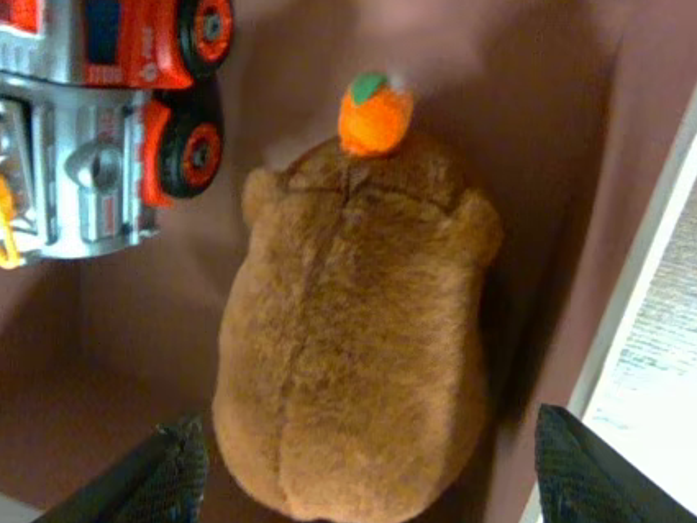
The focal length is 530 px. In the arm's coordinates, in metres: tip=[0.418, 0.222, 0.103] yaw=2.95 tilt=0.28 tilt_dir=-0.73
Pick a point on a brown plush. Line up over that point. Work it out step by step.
Brown plush: at (351, 399)
Going straight down, the gripper lands at: (394, 342)
Error right in the picture ≈ -0.010 m
Error up in the picture ≈ -0.013 m
Picture right, in the arm's axes = (cos(yaw), sin(yaw)) = (cos(2.95), sin(2.95)) = (-0.982, 0.190)
Picture up, in the arm's axes = (-sin(yaw), cos(yaw)) = (-0.190, -0.982)
Move = error right * picture right + error up * picture up = -0.010 * (-0.982, 0.190) + (-0.013) * (-0.190, -0.982) = (0.012, 0.011) m
Target = tip + move = (0.418, 0.222) + (0.012, 0.011) = (0.430, 0.233) m
Length of the move = sqrt(0.012^2 + 0.011^2) = 0.016 m
Lined up before the move (within 0.02 m)? 0.016 < 0.02, so yes
